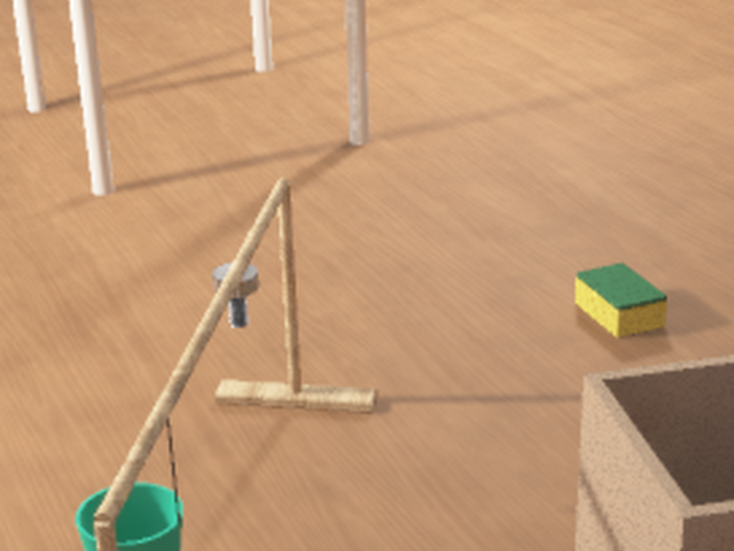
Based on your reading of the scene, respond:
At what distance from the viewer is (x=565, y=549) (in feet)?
4.111

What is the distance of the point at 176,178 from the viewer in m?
2.029

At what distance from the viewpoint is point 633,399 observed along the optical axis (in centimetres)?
118.5

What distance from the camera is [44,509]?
4.345 ft

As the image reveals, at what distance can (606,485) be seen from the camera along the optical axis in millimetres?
1154
